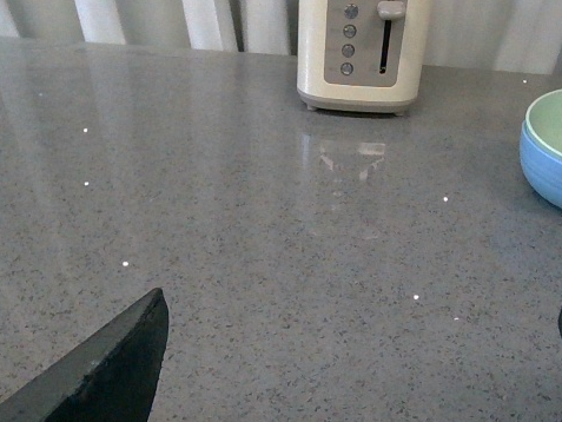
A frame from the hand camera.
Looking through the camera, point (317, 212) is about 16.0 in away.
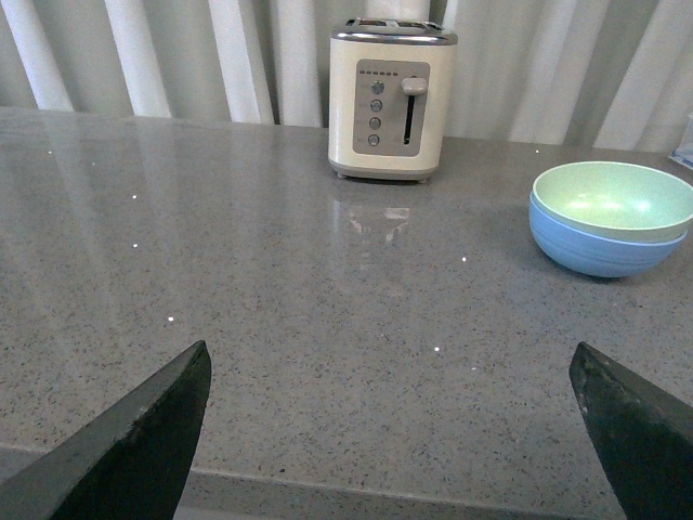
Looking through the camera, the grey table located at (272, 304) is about 14.3 in away.
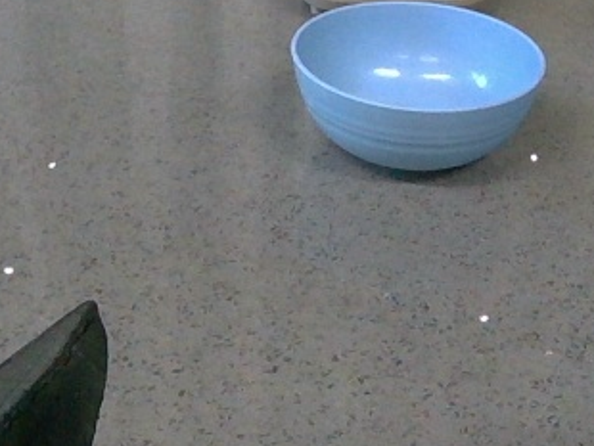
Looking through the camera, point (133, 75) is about 20.2 in away.
